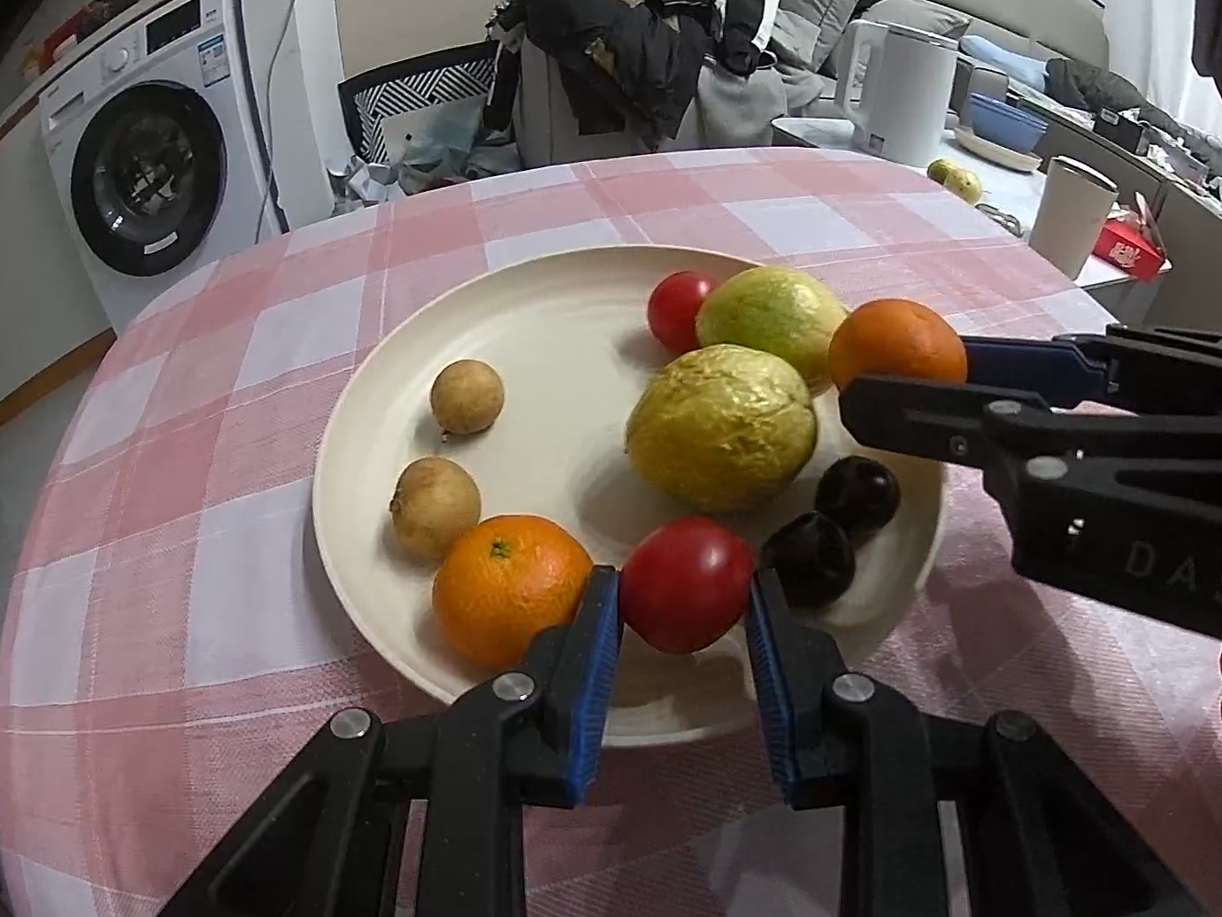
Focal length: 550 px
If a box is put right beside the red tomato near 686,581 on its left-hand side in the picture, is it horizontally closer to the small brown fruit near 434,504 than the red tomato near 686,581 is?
yes
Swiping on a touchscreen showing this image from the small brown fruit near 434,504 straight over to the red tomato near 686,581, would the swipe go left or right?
right
